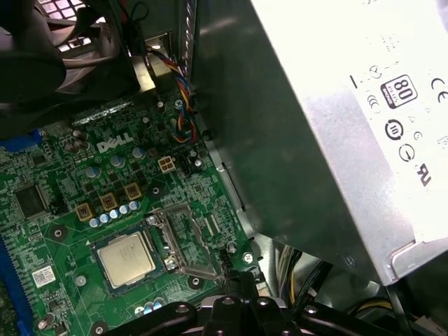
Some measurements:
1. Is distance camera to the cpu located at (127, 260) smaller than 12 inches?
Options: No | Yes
Yes
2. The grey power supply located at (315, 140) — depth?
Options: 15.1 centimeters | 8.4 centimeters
8.4 centimeters
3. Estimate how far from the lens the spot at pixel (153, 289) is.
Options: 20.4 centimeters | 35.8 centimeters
20.4 centimeters
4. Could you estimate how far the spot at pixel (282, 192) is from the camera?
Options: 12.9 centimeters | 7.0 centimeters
12.9 centimeters
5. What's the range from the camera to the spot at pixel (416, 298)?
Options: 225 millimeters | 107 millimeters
225 millimeters
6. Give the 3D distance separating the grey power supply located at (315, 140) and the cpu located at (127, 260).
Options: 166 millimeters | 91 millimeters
166 millimeters
